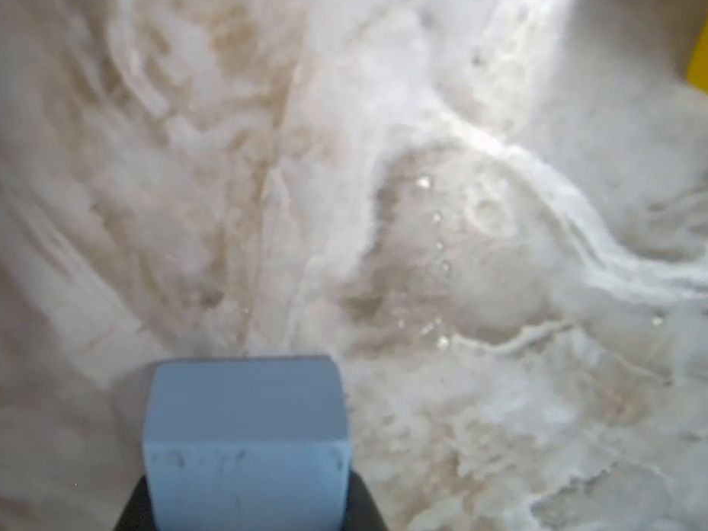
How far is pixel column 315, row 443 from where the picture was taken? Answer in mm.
73 mm
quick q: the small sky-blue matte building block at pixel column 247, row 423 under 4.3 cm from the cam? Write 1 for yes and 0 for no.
0
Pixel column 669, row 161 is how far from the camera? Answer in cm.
7.5 cm
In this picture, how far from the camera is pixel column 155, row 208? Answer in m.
0.064 m
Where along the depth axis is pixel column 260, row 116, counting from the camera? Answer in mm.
60 mm
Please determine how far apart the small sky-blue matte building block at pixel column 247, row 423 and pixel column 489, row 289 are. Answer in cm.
4.0 cm
